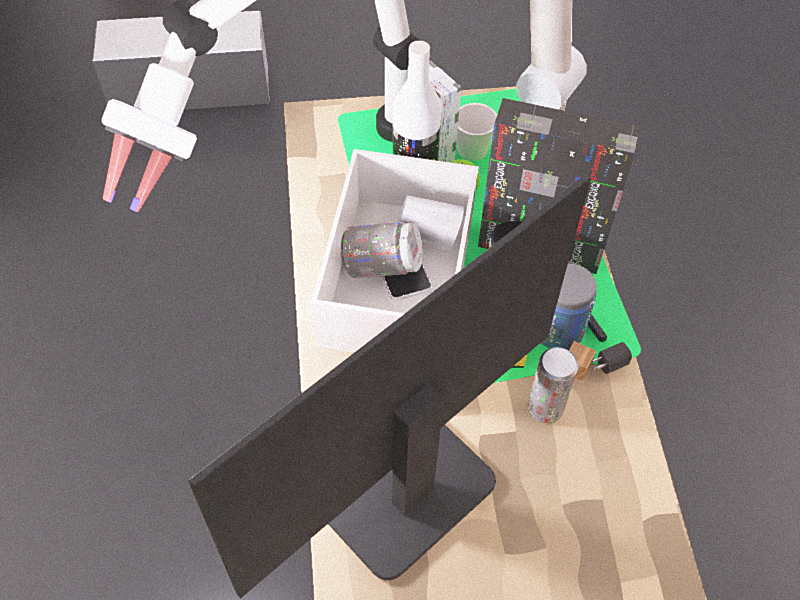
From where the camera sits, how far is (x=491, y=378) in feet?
4.12

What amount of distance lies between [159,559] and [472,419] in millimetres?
1056

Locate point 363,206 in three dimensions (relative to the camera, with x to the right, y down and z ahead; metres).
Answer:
(-0.061, -0.157, 1.594)

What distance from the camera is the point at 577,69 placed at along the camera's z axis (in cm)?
156.0

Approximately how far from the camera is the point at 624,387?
1411 millimetres

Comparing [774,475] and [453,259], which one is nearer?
[453,259]

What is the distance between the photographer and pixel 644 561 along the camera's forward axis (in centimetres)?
126.3

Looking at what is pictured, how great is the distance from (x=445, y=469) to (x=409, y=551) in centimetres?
12.8

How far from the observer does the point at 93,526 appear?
2.15m

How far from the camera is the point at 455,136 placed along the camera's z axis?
1.60 metres

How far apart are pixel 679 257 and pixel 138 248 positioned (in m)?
1.49

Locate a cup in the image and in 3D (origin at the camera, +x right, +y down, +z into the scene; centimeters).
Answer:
(433, 220), at (5.2, -12.5, 148.2)

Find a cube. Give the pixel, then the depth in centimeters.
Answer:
(583,358), 139.5 centimeters

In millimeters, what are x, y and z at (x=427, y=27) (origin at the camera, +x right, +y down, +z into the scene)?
(91, -899, 3122)

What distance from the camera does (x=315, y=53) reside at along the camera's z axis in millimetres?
3045

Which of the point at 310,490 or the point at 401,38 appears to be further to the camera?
the point at 401,38

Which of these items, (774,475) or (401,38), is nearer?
(401,38)

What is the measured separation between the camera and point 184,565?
210.5cm

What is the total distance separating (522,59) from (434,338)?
220.9 cm
